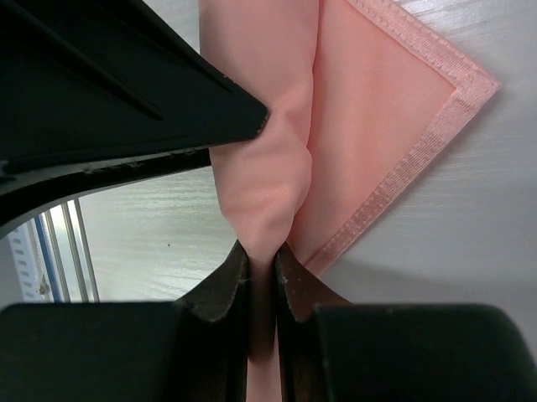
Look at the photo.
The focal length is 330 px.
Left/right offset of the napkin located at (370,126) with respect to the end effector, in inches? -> 1.6 to the right
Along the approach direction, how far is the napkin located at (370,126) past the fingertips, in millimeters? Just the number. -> 19
